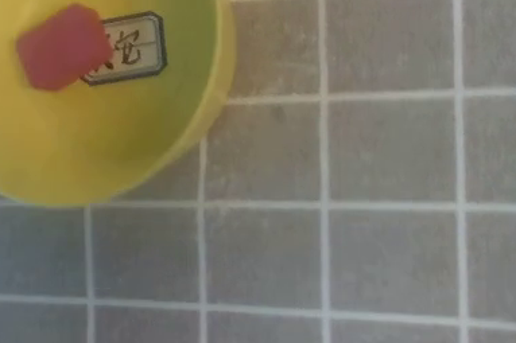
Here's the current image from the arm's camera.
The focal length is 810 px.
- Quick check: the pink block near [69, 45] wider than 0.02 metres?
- Yes.
